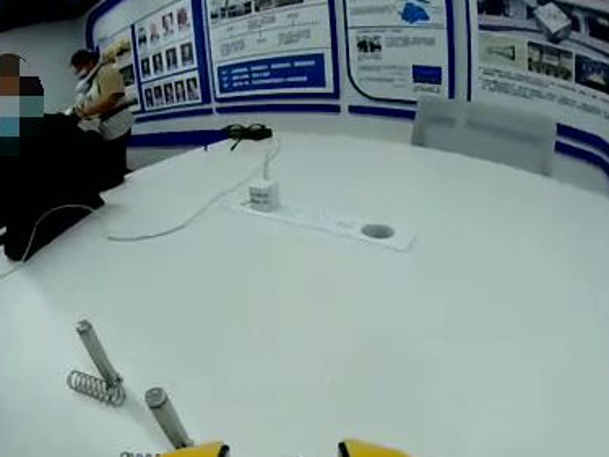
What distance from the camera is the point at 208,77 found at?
2727mm

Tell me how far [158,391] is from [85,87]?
266.0 cm

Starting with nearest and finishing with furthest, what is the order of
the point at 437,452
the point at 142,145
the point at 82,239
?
the point at 437,452 < the point at 82,239 < the point at 142,145

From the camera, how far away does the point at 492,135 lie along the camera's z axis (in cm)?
82.9

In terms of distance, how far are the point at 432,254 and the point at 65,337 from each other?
39.6 centimetres

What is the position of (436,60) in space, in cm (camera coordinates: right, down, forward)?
(77.3, -101.4, 174.7)

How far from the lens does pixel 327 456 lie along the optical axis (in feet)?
0.532

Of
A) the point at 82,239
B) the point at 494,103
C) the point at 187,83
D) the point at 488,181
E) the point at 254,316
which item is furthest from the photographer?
the point at 187,83

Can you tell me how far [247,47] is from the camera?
7.883 ft

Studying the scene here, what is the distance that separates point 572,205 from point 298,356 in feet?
2.199

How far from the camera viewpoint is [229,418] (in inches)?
7.37

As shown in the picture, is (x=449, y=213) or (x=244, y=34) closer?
(x=449, y=213)

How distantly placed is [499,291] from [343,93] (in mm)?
2119

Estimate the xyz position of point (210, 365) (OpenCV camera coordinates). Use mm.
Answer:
(-70, 100, 231)

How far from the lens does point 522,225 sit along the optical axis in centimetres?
45.0

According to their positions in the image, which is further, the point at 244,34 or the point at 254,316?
the point at 244,34

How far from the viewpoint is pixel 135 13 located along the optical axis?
2.843 meters

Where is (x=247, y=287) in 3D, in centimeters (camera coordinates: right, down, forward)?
(-5.5, 5.6, 32.2)

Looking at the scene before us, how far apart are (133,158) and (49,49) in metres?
2.129

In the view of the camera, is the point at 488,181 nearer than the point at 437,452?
No

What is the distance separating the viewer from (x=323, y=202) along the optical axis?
1.707 ft

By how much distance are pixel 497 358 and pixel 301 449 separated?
0.166m

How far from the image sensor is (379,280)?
0.326 m
